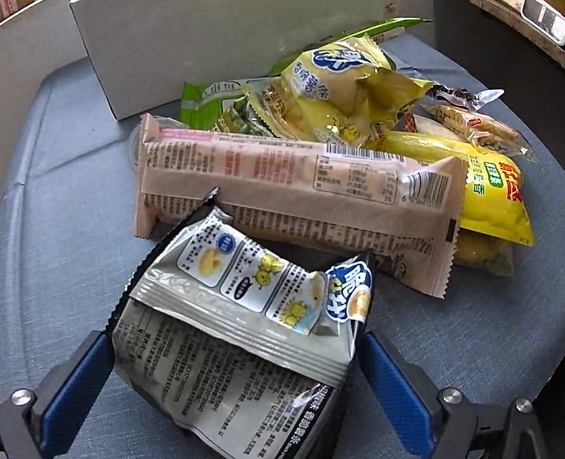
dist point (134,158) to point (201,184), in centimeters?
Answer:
About 9.9 cm
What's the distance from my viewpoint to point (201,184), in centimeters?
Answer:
About 13.2 cm
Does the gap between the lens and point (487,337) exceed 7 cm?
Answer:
Yep
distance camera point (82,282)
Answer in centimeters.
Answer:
About 14.0 cm
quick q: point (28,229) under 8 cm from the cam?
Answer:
Nope
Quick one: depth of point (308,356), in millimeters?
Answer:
About 90 mm
